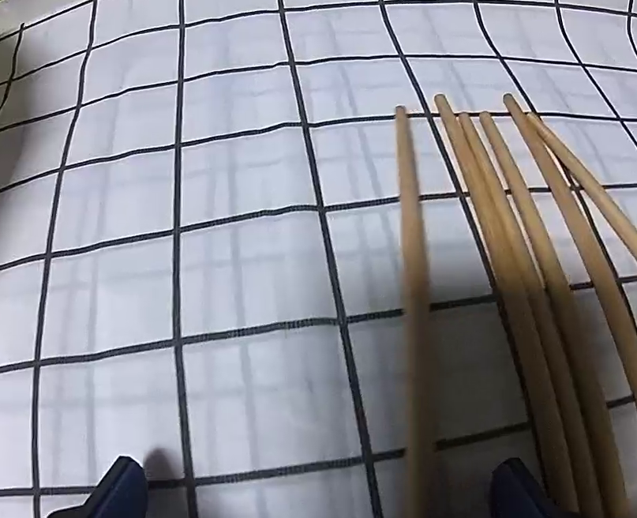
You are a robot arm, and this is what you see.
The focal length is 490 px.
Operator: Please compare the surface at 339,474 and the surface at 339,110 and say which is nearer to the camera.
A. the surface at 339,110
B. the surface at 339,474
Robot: B
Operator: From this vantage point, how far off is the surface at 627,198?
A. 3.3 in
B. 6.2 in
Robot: B
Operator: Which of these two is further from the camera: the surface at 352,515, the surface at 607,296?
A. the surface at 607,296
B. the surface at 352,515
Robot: A
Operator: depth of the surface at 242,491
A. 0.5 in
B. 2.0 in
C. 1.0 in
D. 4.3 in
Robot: D
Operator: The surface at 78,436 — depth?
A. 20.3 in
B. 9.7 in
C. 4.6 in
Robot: C
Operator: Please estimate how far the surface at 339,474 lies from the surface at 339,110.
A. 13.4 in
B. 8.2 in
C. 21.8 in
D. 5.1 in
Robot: D
